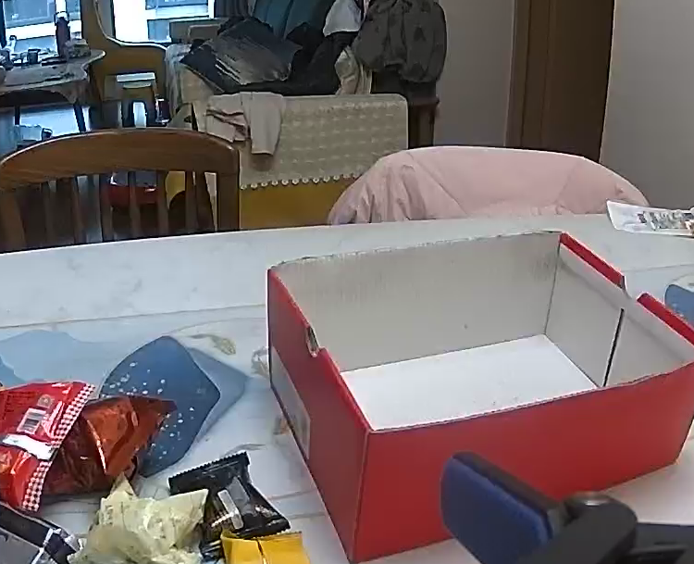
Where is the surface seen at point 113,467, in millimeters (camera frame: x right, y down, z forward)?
(-143, 116, 401)

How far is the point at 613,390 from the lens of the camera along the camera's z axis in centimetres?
40.3

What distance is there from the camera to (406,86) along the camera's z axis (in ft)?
7.634

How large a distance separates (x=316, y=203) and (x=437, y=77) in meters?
0.616

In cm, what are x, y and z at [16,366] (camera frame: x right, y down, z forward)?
(-29.7, 7.7, 57.0)

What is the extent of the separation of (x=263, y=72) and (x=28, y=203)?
165.8 cm

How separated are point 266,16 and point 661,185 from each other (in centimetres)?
336.0

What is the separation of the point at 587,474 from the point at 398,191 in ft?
2.282

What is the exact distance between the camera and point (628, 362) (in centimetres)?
53.9

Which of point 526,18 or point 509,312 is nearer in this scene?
point 509,312

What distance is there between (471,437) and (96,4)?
4.810m

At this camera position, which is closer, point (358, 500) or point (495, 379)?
point (358, 500)

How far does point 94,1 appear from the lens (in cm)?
434.9

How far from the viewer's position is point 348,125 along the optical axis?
87.39 inches

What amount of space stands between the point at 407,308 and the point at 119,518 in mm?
305

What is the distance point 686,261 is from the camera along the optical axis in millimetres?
831

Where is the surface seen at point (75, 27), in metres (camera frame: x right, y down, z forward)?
(-1.896, -1.864, 4.457)

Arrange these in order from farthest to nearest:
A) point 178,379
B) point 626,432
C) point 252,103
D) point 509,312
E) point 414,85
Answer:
point 414,85, point 252,103, point 509,312, point 178,379, point 626,432

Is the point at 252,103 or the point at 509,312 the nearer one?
the point at 509,312

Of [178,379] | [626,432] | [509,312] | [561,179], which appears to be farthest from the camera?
[561,179]

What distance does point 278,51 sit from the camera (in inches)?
107.37

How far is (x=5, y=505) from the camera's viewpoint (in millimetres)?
381

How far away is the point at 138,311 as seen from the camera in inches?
26.29
